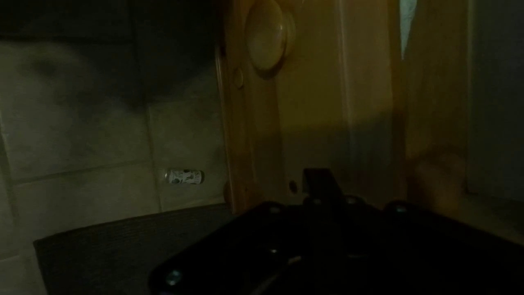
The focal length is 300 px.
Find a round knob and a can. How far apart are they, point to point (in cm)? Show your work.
Round knob: pixel (265, 37), depth ≈ 20.6 cm
Can: pixel (186, 176), depth ≈ 84.3 cm
Gap in the image plane ≈ 26.7 cm
Depth gap = 84.3 - 20.6 = 63.7 cm
Distance = √(gap in the image plane² + depth gap²) = √(26.7² + 63.7²) = 69.1 cm
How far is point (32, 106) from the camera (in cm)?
69.2
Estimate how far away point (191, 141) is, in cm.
86.4
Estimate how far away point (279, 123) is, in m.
0.240
